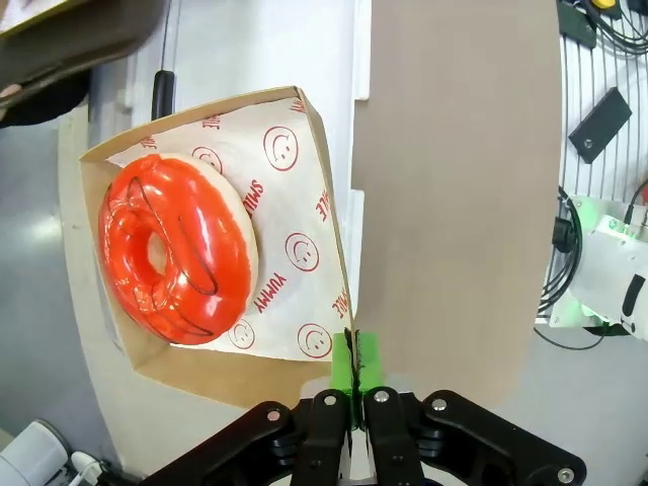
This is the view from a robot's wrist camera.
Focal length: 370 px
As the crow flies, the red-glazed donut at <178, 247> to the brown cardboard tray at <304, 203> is 2.0 in.
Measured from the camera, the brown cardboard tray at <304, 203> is 5.7 in away.
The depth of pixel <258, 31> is 14.8 in.
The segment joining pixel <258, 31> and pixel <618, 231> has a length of 24.3 in.
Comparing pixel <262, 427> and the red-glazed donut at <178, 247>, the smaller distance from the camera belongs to pixel <262, 427>.
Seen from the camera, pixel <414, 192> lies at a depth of 16.1 in.
